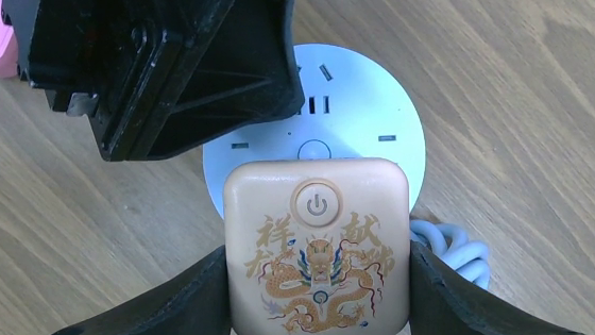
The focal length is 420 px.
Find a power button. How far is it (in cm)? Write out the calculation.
Pixel: (317, 203)
Opposite edges: (295, 204), (338, 204)
Size in pixels = 338 - 295 = 43 px
Real size ≈ 1.3 cm
Depth = focal length × real size / size in pixels = 420 × 1.3 / 43 = 12.7 cm
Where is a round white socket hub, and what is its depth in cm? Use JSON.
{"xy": [357, 113], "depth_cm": 18.7}
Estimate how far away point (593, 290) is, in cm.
22.3
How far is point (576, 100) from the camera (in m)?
0.219
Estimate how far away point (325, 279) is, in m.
0.125
